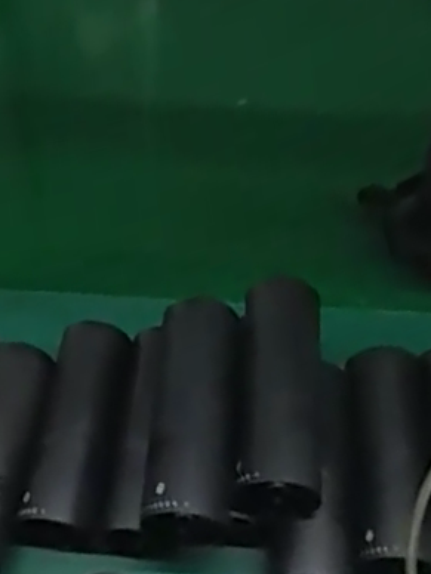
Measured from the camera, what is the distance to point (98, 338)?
0.629m

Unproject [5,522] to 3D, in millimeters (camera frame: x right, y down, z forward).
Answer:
(-140, 158, 539)

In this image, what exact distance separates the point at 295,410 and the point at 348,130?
15.76 inches

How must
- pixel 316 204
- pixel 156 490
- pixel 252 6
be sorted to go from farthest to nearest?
pixel 252 6 > pixel 316 204 > pixel 156 490

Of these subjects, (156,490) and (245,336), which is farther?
(245,336)

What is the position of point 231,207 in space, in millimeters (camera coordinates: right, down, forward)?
(17, -85, 921)

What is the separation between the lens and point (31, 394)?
593 millimetres

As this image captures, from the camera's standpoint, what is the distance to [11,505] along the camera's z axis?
21.28 inches

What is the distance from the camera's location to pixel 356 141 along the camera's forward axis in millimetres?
845

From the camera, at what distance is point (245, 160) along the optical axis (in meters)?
0.895

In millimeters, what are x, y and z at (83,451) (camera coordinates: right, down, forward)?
(-91, 114, 564)

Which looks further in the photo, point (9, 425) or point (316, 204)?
point (316, 204)

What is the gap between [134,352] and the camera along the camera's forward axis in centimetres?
62.6

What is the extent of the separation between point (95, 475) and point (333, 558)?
16.6 cm

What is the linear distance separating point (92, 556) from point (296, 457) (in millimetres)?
168

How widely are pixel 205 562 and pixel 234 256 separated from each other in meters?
0.410

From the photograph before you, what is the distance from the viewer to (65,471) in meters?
0.554

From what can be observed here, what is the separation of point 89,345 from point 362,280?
27.9 centimetres

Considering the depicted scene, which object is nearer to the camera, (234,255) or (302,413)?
(302,413)

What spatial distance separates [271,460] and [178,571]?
124 mm

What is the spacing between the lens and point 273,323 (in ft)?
1.919

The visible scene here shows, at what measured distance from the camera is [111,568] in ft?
1.845

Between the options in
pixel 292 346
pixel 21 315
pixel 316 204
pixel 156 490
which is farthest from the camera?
pixel 316 204
